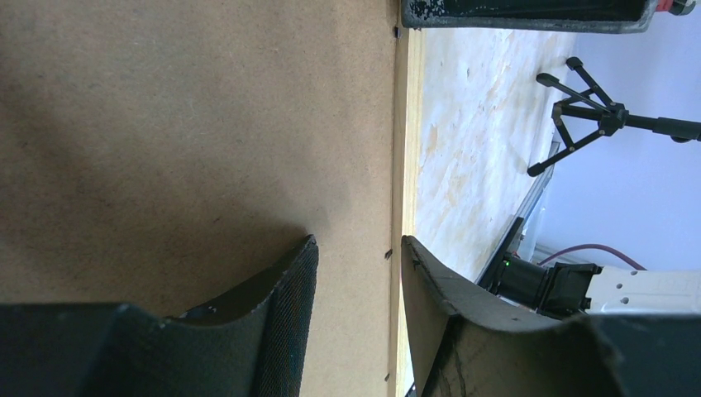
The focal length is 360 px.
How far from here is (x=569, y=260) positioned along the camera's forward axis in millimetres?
803

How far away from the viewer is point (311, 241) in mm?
138

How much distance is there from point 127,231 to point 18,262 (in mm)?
21

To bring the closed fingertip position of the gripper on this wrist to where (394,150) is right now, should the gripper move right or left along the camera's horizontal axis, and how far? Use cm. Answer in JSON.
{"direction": "right", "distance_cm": 2.0}

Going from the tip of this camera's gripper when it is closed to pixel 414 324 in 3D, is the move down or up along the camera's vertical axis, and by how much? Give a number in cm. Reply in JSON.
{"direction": "down", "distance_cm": 2.0}

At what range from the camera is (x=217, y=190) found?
109 mm

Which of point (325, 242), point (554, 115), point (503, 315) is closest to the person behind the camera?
point (503, 315)

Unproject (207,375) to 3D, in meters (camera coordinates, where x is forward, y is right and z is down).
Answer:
(0.050, -0.021, 0.025)

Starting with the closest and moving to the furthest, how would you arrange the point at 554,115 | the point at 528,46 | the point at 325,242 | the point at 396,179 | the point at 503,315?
the point at 503,315, the point at 325,242, the point at 396,179, the point at 528,46, the point at 554,115

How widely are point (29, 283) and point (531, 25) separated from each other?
0.545 ft

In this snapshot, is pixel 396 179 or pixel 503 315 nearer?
pixel 503 315

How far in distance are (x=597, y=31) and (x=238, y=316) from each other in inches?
5.56

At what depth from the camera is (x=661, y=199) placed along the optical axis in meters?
0.627

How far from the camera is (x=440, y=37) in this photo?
19.8 centimetres

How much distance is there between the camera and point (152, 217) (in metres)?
0.096

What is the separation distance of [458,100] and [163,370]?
24.3 centimetres

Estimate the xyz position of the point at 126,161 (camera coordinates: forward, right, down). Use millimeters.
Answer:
(86, -56, -9)

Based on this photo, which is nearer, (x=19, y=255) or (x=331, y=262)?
(x=19, y=255)

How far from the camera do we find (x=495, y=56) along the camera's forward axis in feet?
0.907

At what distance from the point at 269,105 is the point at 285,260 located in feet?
0.163

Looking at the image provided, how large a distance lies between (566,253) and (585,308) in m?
0.428

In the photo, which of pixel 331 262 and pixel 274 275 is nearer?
pixel 274 275

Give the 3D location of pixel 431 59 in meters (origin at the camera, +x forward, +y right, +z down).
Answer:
(0.197, 0.041, -0.076)

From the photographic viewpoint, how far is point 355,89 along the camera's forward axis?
147 millimetres

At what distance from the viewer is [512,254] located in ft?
1.842

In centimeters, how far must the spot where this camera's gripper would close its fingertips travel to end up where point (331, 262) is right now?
3.0

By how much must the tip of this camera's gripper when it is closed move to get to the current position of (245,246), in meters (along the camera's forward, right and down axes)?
(-0.023, -0.039, -0.002)
